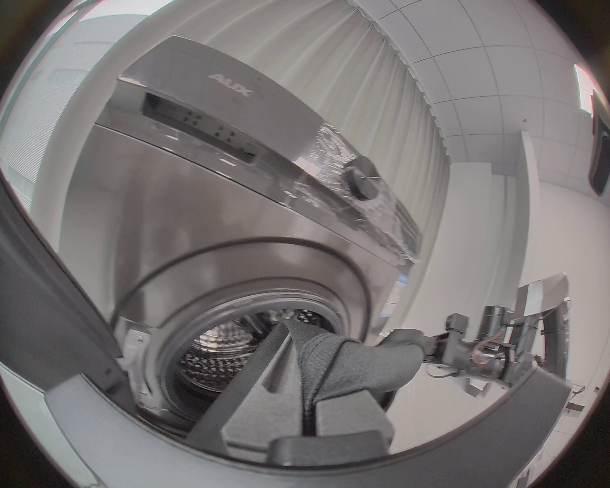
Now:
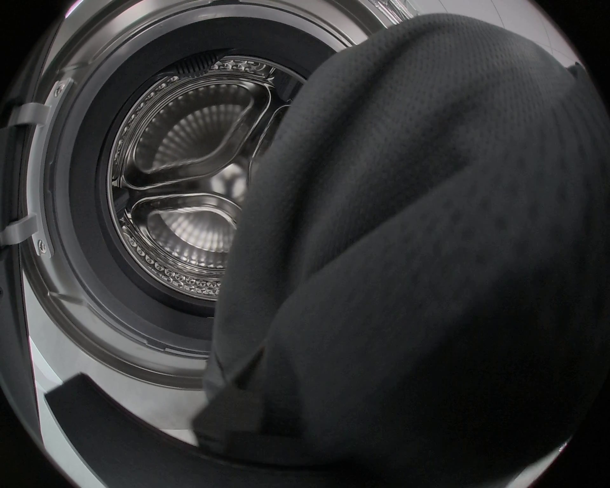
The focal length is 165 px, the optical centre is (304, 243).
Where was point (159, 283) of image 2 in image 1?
[199, 388]
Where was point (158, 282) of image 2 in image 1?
[198, 387]
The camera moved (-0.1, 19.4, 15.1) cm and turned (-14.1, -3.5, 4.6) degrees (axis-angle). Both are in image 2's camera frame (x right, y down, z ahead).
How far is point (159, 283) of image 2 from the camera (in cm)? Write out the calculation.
In image 1: (199, 388)
Lens distortion: too large to triangulate
Estimated depth ≈ 15.0 cm
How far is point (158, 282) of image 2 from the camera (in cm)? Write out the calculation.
In image 1: (198, 387)
Lens distortion: too large to triangulate
Estimated depth ≈ 15.1 cm
